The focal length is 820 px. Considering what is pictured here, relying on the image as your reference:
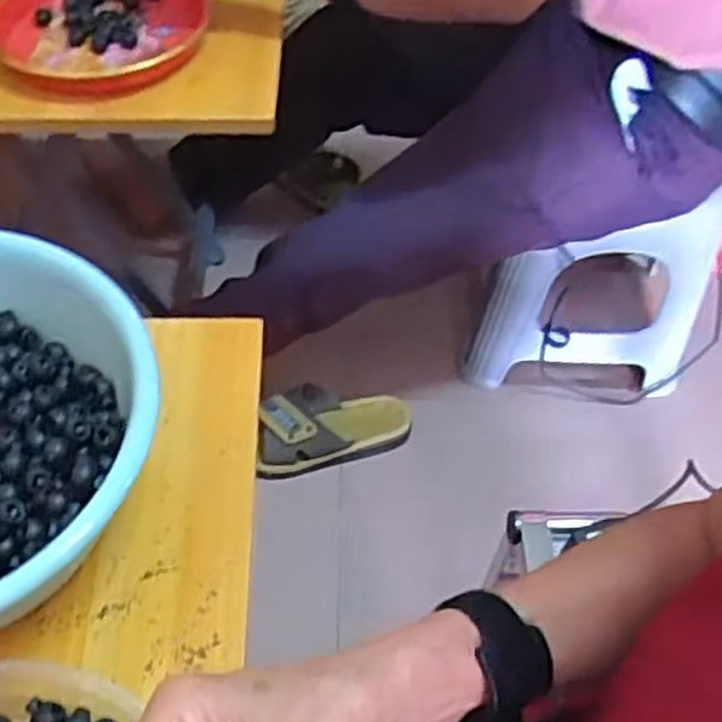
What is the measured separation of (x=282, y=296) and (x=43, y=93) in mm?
330

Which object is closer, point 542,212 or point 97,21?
point 97,21

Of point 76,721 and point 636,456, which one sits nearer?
point 76,721

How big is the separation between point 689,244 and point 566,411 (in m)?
0.250

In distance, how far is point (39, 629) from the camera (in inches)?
17.19

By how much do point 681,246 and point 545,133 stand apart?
27.8 centimetres

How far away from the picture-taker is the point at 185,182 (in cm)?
140.9

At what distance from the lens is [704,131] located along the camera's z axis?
985mm

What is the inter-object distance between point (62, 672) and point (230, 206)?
3.830ft

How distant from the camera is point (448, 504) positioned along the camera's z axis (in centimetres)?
119.2

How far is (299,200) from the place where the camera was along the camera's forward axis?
150.7 cm

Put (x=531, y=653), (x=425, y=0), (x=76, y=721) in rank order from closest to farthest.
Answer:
(x=531, y=653) < (x=76, y=721) < (x=425, y=0)

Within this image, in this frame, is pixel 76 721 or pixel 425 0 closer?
pixel 76 721

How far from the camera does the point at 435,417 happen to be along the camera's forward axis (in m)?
1.189

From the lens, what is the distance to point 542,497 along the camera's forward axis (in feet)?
3.979

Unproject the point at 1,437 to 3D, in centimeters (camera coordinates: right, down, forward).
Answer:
(-21.5, 4.5, 46.9)

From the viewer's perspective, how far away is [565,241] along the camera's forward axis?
1.047 meters

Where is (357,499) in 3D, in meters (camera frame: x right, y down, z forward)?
(-0.005, 0.199, 1.151)

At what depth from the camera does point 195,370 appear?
1.986 ft

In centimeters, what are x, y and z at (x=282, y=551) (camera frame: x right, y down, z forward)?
(-11.0, 27.3, 113.4)

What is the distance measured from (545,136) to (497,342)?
1.002 ft

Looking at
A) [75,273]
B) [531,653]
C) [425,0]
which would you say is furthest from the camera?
[425,0]

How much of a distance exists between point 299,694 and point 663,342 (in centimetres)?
103.6
